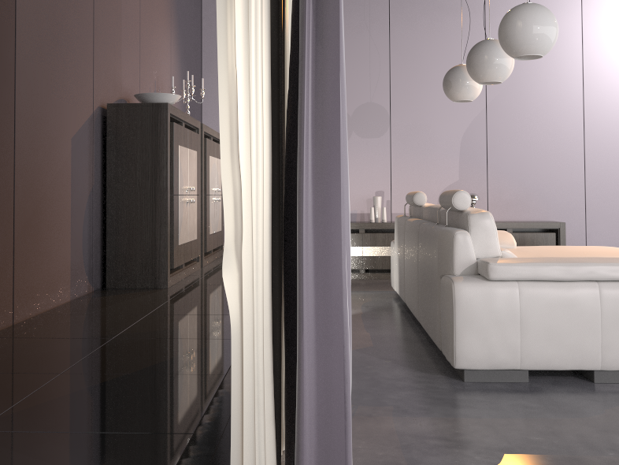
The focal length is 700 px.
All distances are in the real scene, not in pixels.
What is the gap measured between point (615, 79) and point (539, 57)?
159 inches

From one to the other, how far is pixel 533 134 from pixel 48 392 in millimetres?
6312

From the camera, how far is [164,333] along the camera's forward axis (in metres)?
2.74

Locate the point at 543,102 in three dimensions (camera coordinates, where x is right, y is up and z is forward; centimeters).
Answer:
(243, 136, 724)

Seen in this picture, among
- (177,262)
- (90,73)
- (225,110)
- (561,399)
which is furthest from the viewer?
(177,262)

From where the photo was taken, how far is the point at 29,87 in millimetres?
3019

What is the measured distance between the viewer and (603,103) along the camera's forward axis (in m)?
7.23

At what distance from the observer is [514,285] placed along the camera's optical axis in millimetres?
3139

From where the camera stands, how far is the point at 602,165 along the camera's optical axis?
7266mm

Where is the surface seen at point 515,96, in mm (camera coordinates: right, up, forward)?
(2151, 1420, 7246)

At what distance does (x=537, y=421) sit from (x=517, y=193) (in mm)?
4955

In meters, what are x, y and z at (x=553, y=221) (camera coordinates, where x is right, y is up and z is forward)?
(2.44, 0.11, 7.06)

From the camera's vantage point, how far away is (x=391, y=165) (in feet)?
24.0

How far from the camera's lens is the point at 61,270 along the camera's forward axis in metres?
3.46

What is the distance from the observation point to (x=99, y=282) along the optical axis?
4050 millimetres

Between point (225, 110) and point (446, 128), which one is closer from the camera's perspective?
point (225, 110)

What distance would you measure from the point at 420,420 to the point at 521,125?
526 cm

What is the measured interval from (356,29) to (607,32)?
2608 millimetres

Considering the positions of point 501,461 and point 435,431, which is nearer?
point 501,461

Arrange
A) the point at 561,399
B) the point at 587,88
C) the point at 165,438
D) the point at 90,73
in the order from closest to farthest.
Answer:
1. the point at 165,438
2. the point at 561,399
3. the point at 90,73
4. the point at 587,88

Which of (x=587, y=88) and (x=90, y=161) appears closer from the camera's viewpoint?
(x=90, y=161)

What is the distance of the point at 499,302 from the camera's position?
10.3ft

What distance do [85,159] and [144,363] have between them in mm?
1849
